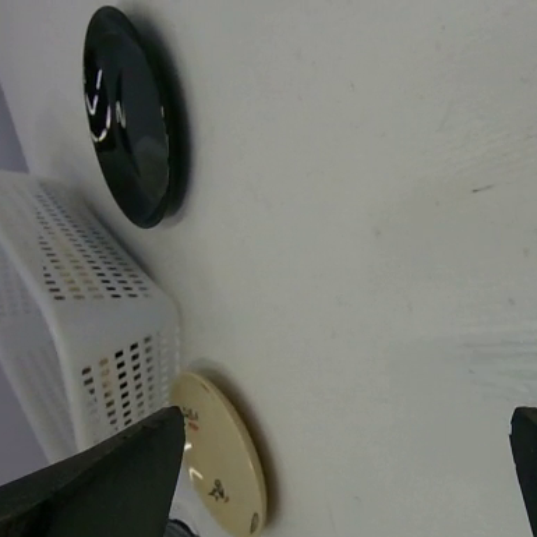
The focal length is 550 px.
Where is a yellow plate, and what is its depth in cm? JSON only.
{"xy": [222, 460], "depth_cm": 47.1}
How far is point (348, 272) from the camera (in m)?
0.28
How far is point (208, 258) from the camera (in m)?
0.40
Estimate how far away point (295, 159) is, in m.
0.29
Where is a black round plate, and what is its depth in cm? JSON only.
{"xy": [129, 101], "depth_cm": 41.0}
